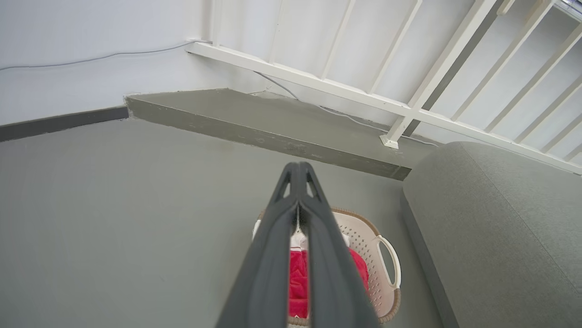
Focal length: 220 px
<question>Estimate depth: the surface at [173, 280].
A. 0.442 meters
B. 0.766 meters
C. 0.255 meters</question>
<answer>A</answer>
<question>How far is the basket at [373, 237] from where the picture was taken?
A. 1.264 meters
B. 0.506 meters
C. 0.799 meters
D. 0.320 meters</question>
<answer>B</answer>
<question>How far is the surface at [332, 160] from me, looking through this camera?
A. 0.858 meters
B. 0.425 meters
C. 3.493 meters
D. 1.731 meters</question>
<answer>A</answer>
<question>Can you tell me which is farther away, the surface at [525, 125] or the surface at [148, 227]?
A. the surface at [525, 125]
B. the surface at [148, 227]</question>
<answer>A</answer>
